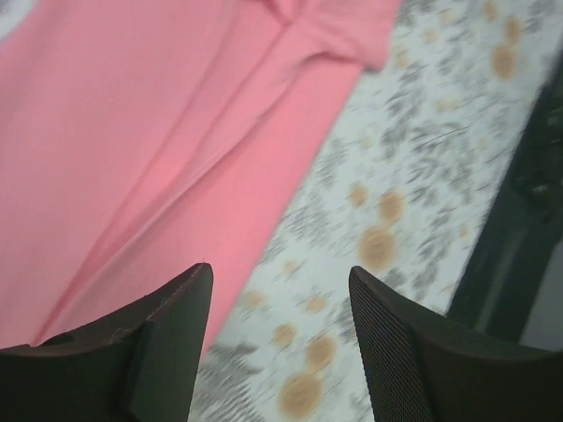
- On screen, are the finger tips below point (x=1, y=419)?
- No.
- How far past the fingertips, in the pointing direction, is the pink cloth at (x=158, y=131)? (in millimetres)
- 139 mm ahead.
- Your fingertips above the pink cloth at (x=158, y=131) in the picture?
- No.
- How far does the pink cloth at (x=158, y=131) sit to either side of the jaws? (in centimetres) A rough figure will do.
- 9 cm to the left.
